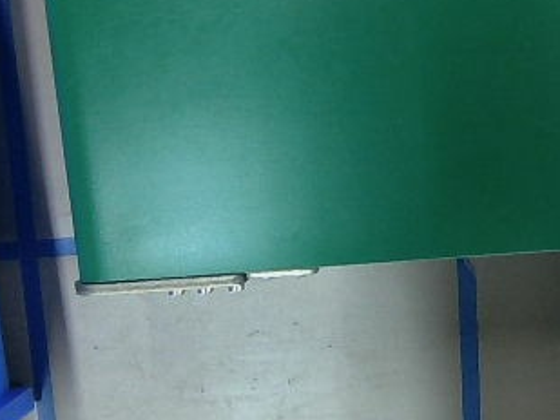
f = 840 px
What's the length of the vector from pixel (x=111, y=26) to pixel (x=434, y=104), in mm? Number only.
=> 150
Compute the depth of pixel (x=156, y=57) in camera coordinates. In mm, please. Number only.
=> 393
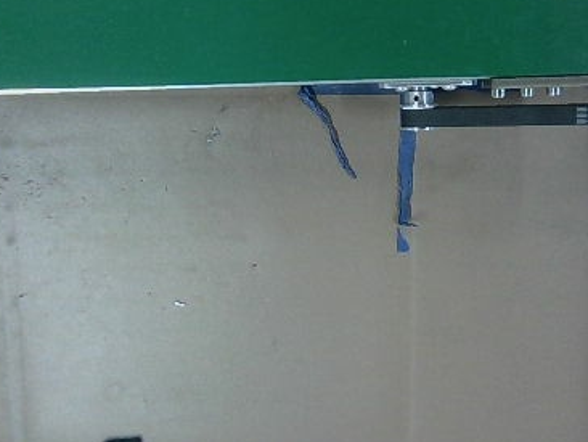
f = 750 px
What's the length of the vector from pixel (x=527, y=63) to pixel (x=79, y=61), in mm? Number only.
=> 225
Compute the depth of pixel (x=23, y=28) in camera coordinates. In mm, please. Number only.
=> 375
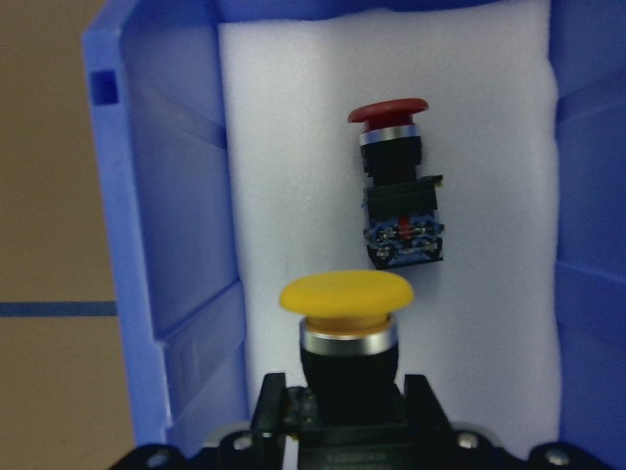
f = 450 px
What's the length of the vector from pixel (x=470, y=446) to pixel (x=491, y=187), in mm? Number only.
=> 163
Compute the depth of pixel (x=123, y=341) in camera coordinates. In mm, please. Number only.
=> 147
